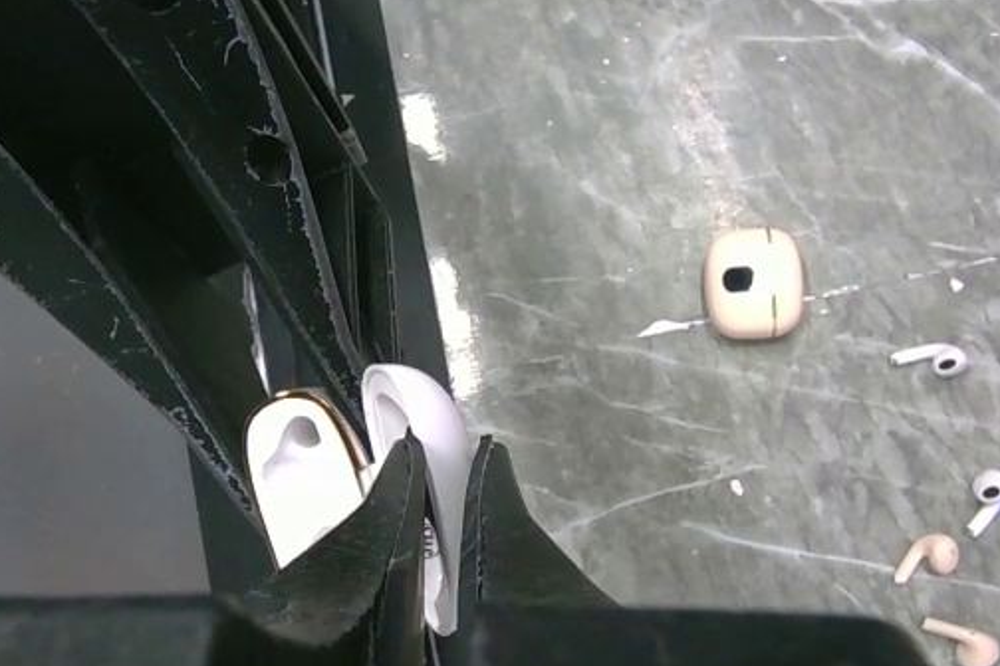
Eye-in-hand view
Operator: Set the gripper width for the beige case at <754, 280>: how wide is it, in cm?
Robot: 4.5
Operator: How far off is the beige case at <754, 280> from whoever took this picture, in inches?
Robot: 14.5
